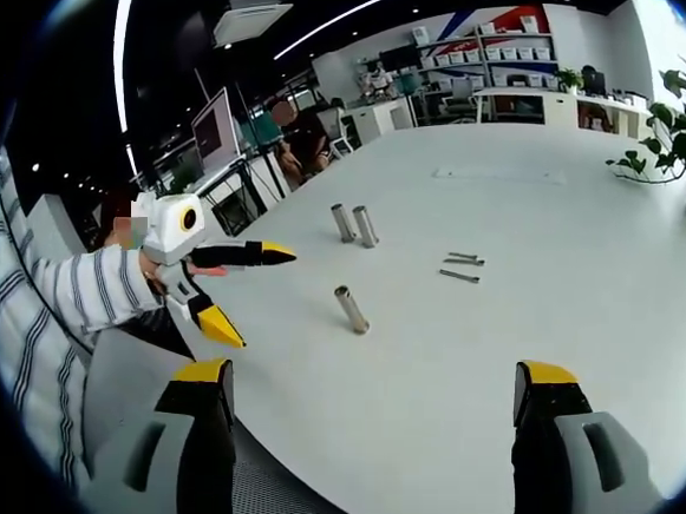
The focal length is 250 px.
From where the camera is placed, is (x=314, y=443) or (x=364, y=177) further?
(x=364, y=177)

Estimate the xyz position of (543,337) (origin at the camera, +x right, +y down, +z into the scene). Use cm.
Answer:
(18.7, 7.8, 17.1)

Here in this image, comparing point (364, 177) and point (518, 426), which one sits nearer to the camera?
point (518, 426)

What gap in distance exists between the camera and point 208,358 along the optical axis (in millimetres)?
313

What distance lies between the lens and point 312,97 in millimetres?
4868

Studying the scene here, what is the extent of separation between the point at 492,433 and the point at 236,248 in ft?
1.097

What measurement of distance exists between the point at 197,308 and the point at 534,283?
1.138 feet

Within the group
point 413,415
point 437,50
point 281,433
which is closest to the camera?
point 413,415

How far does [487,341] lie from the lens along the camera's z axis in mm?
200

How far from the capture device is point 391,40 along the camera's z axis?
3.814 m

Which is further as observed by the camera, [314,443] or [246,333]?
[246,333]

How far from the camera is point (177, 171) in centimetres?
386.6

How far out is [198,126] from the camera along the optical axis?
0.777m

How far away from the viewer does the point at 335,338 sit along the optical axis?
273 mm

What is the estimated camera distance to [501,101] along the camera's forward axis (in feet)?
11.083

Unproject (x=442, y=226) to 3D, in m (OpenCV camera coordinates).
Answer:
(0.152, -0.047, 0.364)

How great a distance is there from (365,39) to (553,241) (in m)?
6.104

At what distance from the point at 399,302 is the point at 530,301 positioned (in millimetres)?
150

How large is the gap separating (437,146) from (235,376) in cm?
78.5

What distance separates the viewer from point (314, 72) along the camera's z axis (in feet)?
15.333

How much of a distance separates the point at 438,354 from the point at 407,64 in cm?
421.6

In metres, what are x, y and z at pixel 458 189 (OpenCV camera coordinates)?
(0.224, -0.133, 0.440)

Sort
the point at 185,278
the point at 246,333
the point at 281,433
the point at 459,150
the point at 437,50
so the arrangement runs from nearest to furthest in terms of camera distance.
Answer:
1. the point at 281,433
2. the point at 185,278
3. the point at 246,333
4. the point at 459,150
5. the point at 437,50
